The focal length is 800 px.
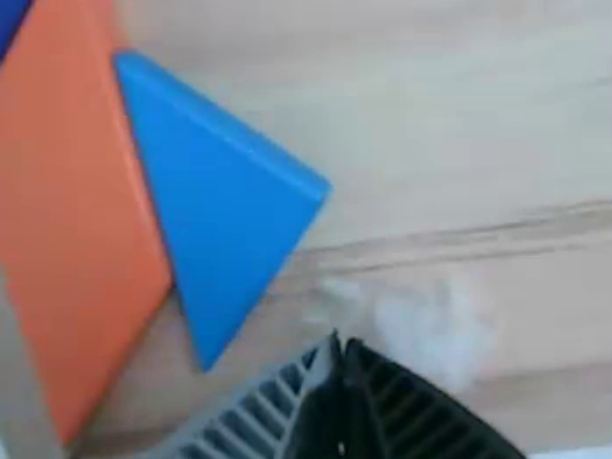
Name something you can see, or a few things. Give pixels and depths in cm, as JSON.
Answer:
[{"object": "light blue triangle", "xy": [220, 197], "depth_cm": 11.1}]

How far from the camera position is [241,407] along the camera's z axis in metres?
0.108

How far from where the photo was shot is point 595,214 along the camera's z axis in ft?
0.373

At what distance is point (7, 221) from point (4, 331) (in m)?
0.018

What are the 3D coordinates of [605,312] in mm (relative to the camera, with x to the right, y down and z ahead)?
(46, 13, 119)

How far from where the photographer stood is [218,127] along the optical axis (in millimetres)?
108

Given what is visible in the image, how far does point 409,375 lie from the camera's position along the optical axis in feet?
0.369

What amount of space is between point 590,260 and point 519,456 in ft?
0.113

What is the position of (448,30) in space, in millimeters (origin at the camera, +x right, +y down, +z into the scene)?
(19, -27, 107)

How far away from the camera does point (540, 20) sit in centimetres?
10.5

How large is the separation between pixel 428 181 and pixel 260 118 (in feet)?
0.085

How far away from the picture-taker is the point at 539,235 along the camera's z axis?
11.6 centimetres

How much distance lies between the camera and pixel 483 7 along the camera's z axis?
0.105 m

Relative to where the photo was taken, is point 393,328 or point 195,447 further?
point 393,328

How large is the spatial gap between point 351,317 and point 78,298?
0.133ft

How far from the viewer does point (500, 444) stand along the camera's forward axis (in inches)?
3.92
